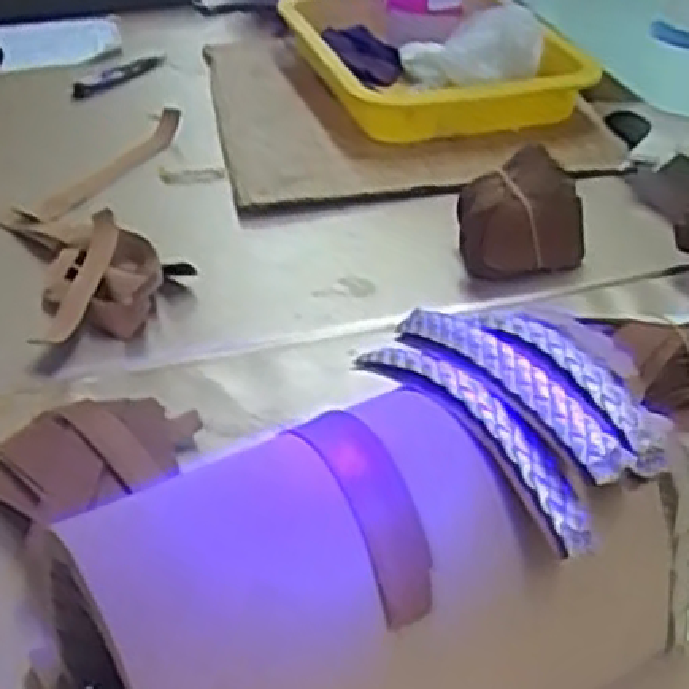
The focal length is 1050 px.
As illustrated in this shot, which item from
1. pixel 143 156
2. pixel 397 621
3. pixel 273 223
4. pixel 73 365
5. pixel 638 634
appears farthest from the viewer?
pixel 143 156

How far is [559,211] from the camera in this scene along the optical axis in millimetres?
602

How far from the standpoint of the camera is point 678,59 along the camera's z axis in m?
0.782

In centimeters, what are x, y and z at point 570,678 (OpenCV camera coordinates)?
(7.7, 11.4, 34.8)

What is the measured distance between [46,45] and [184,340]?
0.424 meters

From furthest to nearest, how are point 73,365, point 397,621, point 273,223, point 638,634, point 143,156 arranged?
1. point 143,156
2. point 273,223
3. point 73,365
4. point 638,634
5. point 397,621

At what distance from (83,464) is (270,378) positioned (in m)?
0.113

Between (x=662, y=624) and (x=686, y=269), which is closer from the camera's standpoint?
(x=662, y=624)

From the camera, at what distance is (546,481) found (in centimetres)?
32.3

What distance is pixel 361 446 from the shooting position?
32.8 centimetres

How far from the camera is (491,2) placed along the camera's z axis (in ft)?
2.657

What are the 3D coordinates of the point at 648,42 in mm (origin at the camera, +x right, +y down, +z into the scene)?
(230, -227, 802)

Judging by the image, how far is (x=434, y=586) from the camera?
1.035ft

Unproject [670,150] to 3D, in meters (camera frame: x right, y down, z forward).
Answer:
(0.210, -0.125, 0.678)

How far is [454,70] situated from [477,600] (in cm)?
54.1

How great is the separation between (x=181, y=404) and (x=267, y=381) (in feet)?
0.150

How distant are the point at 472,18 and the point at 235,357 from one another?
40.2 cm

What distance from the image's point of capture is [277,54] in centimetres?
88.6

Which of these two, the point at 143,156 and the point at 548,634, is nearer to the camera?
the point at 548,634

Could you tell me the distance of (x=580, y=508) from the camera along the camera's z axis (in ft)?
1.052

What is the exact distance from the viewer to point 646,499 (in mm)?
341

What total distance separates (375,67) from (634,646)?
1.917 ft
